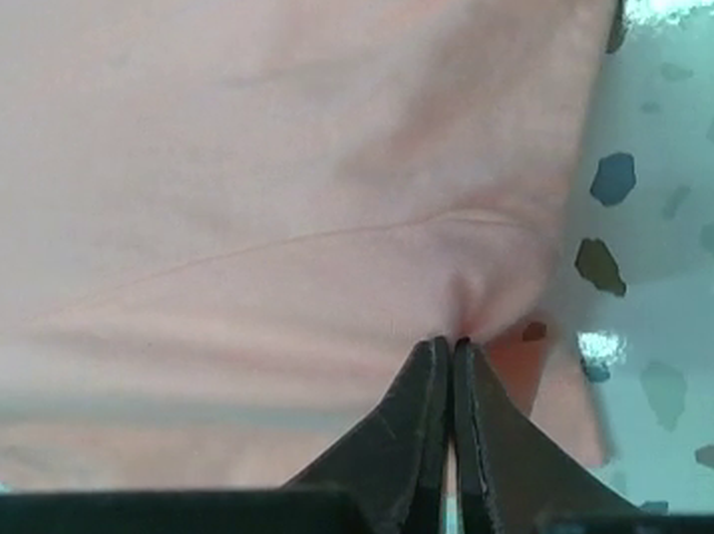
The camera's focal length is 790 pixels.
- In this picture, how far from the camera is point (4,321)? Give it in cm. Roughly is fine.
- ~29 cm.
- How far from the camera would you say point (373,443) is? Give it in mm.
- ~94 mm.
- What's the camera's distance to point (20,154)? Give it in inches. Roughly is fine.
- ~11 in.
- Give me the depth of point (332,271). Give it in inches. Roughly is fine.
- ~10 in.
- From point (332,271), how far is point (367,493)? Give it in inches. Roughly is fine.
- ~7 in.
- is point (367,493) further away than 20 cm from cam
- No.
